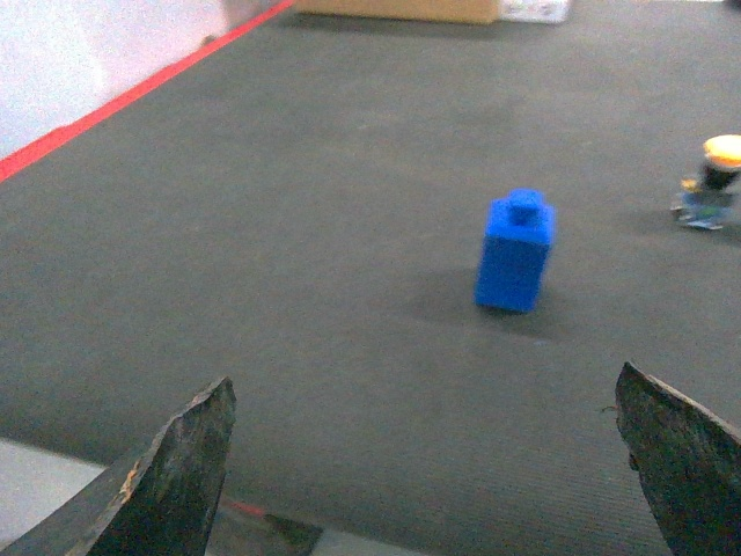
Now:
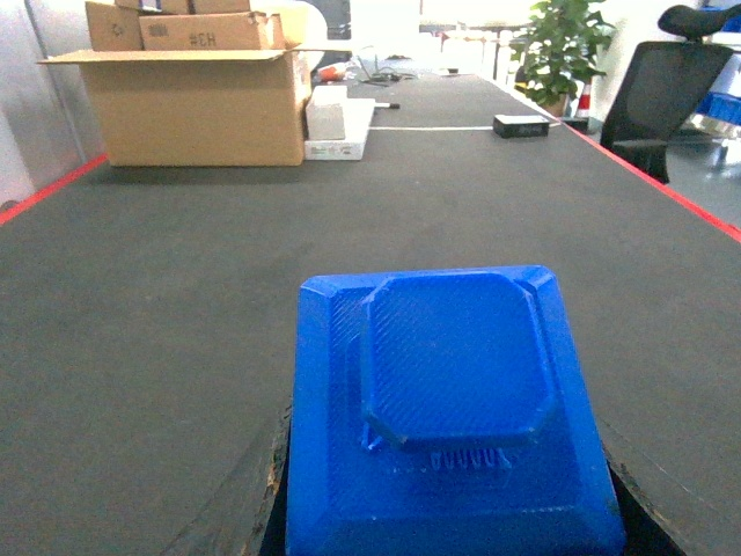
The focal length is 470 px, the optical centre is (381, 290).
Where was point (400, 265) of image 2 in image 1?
[628, 129]
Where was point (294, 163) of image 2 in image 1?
[487, 22]
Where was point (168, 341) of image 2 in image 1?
[390, 166]
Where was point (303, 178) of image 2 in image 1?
[500, 37]
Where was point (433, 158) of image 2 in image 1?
[651, 26]
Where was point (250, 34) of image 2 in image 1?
out of view
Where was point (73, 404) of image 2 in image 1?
[312, 206]
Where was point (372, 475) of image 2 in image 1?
moved
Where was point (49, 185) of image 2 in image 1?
[242, 25]
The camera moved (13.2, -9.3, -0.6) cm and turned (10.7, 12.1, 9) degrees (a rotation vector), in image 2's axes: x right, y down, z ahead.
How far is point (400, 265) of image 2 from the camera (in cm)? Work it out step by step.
Same point in image 1: (628, 129)
Lens distortion: small
With the camera's turn undone = (628, 129) rotated by (-10.7, -12.1, -9) degrees = (487, 206)
Disparity in x = 487 - 400 = 87 px
Pixels from centre = 487 - 381 = 106 px
Depth = (focal length * move right - pixels from centre * move ahead) / disparity = (470 * 13.2 - 106 * (-0.6)) / 87 = (6204 - (-63.6)) / 87 = 6267.6 / 87 = 72.0 cm
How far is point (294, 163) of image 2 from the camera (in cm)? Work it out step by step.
Same point in image 1: (487, 22)
Lens distortion: small
With the camera's turn undone = (487, 22) rotated by (-10.7, -12.1, -9) degrees = (349, 127)
Disparity in x = 349 - 294 = 55 px
Pixels from centre = 349 - 381 = -32 px
Depth = (focal length * move right - pixels from centre * move ahead) / disparity = (470 * 13.2 - (-32) * (-0.6)) / 55 = (6204 - 19.2) / 55 = 6184.8 / 55 = 112.5 cm
